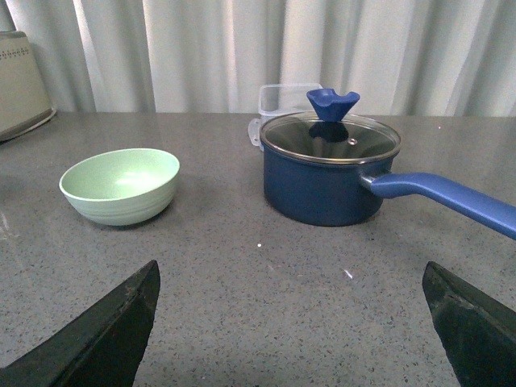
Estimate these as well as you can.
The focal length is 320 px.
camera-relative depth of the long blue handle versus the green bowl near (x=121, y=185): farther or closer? Closer
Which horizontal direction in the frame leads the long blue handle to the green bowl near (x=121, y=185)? Left
